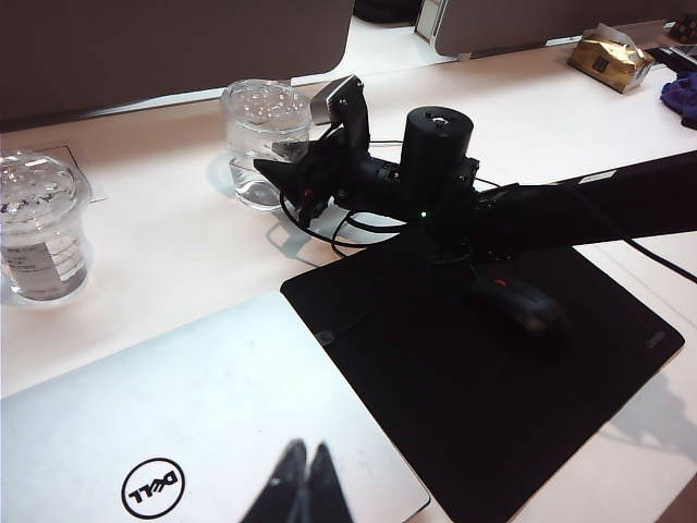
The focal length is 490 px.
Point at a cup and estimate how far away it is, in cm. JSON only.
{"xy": [265, 143], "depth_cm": 49.1}
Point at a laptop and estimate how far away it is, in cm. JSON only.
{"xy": [163, 436], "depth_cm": 36.3}
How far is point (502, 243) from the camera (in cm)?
45.0
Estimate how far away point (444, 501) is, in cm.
38.4
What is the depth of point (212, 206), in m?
0.565
